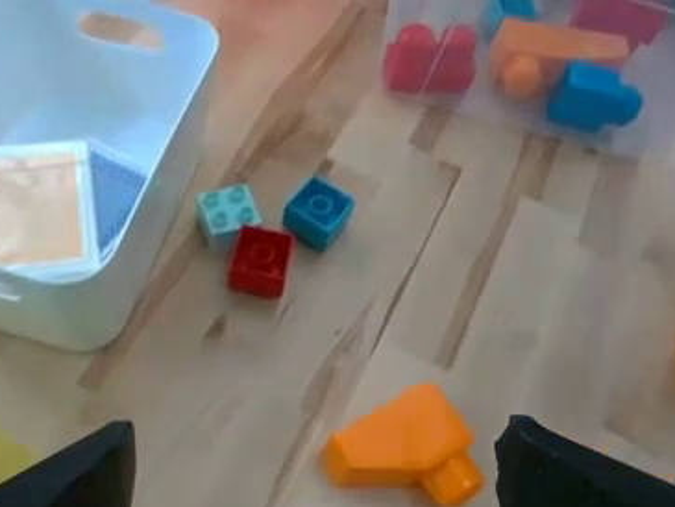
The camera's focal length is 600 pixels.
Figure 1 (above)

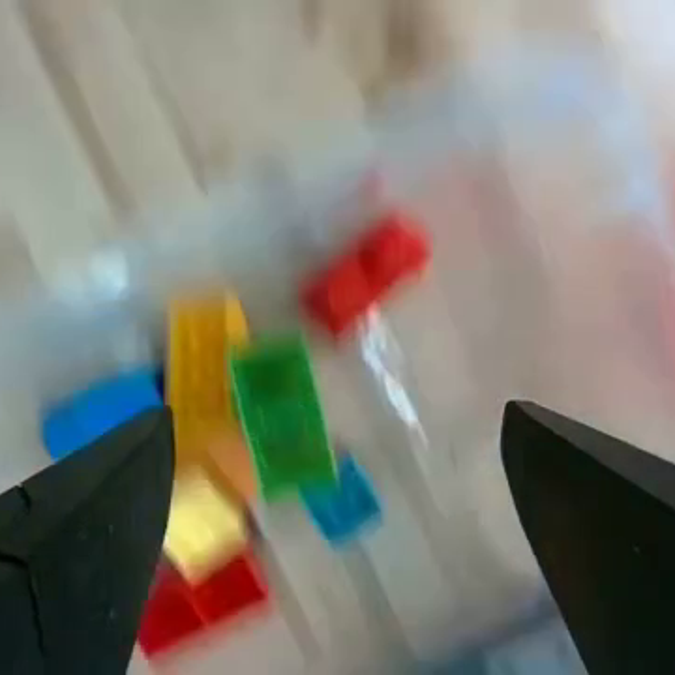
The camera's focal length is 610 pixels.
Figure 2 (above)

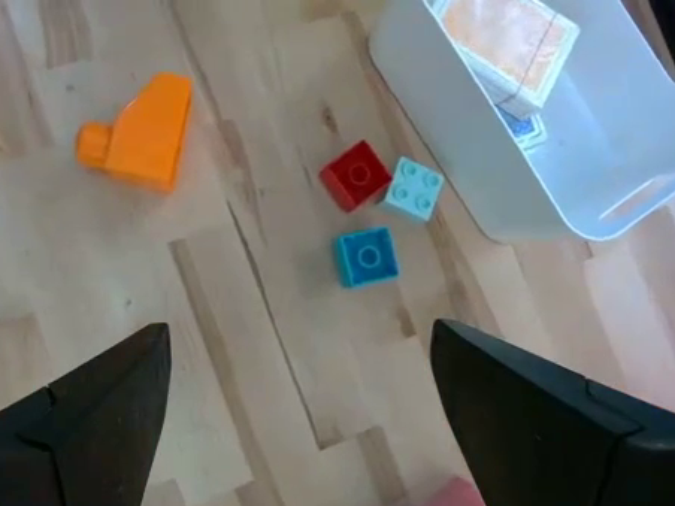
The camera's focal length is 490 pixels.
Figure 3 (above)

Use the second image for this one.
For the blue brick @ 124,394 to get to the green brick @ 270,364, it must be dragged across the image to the right.
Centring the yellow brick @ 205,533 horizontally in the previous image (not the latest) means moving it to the right.
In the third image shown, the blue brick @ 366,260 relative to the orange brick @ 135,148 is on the right.
